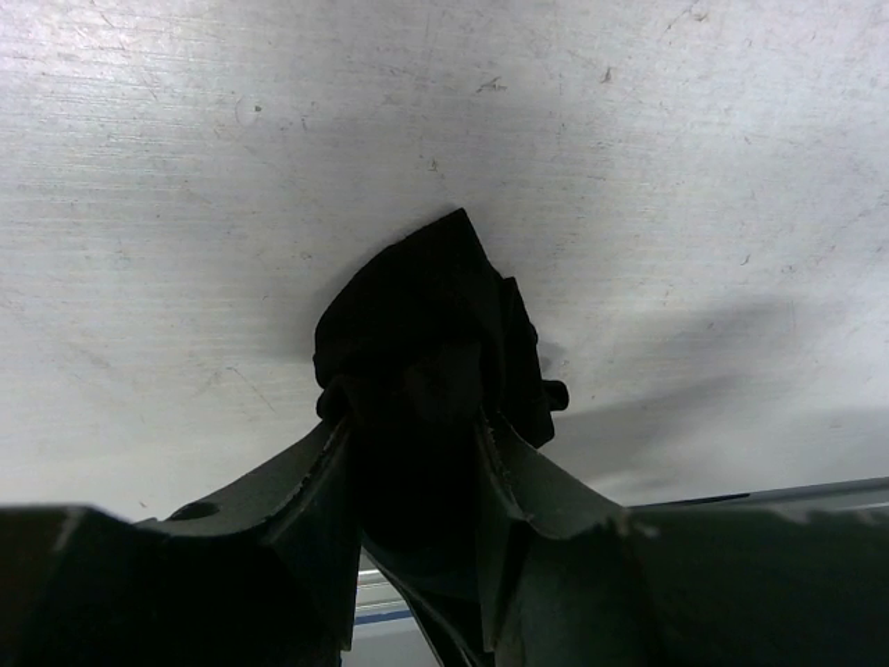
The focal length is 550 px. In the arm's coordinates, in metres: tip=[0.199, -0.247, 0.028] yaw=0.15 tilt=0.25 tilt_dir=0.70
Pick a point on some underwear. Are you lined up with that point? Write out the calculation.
Underwear: pixel (417, 299)
Spot straight below the gripper: (423, 402)
Error right in the image ≈ 0.001 m
Error up in the image ≈ 0.031 m
Image right, in the arm's axes = (cos(yaw), sin(yaw)) = (cos(0.15), sin(0.15)) = (0.989, 0.149)
Image up, in the arm's axes = (-sin(yaw), cos(yaw)) = (-0.149, 0.989)
Move = error right · image right + error up · image up = 0.001 · (0.989, 0.149) + 0.031 · (-0.149, 0.989) = (-0.004, 0.031) m
New position = tip + move = (0.199, -0.247) + (-0.004, 0.031) = (0.195, -0.216) m
Length of the move = √((-0.004)² + 0.031²) = 0.031 m
Lined up (within 0.02 m)? 0.031 ≥ 0.02, so no
